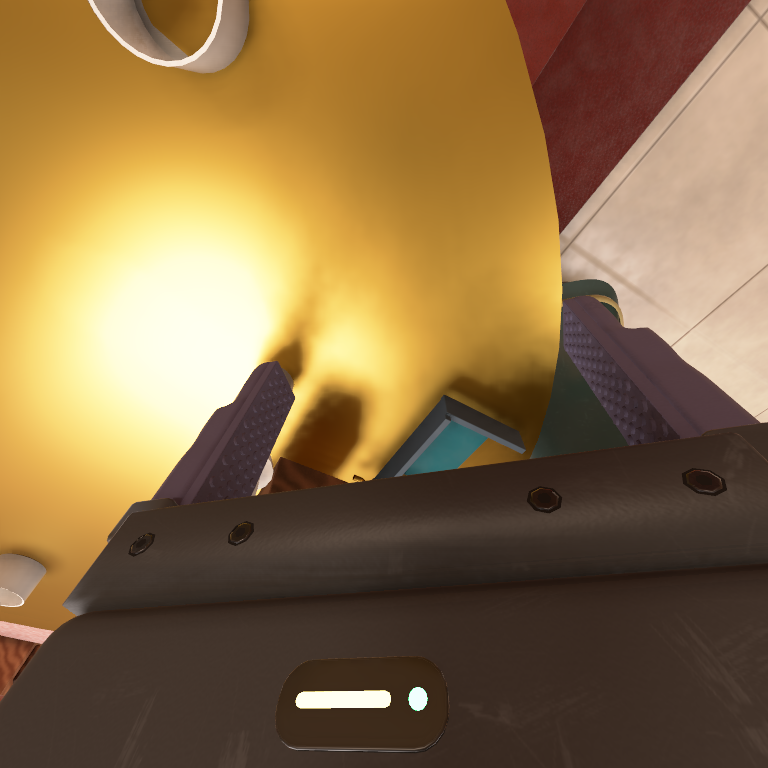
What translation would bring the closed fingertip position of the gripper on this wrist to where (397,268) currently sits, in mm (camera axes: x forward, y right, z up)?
(238, 2, 106)

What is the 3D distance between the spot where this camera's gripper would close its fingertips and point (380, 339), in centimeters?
29.0

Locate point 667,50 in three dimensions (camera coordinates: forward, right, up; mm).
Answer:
(848, 631, 742)

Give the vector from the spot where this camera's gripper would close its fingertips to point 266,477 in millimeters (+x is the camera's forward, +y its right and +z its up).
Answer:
(216, -126, -102)

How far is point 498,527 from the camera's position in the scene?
0.05m

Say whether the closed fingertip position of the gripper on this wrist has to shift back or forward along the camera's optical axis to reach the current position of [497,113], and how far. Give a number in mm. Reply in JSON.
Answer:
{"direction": "forward", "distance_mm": 161}

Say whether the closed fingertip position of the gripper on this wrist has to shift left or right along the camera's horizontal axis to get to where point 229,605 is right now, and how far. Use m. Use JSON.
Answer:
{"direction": "left", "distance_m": 0.035}

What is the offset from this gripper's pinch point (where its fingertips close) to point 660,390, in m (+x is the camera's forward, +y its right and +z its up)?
(-0.066, 0.050, -0.013)

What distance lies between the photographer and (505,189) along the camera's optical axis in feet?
1.13

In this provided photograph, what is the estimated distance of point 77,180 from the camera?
1.143 ft

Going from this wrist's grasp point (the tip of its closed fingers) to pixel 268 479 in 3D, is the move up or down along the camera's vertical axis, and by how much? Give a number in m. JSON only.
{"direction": "down", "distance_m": 0.105}

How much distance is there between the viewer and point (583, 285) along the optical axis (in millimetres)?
924

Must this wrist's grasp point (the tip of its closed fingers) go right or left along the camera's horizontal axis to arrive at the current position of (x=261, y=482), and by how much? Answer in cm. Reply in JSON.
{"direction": "left", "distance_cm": 13.1}

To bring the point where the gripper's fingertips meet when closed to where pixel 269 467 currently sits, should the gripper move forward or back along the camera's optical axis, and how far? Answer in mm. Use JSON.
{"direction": "forward", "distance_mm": 209}

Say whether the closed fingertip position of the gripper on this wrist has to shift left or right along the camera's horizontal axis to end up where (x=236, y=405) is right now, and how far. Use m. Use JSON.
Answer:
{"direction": "left", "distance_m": 0.063}

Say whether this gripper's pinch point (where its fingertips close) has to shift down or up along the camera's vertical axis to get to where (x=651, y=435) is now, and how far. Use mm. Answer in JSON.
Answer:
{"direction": "down", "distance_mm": 24}

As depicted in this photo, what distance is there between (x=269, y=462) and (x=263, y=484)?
0.104 ft

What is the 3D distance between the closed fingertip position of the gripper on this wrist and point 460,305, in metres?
0.28
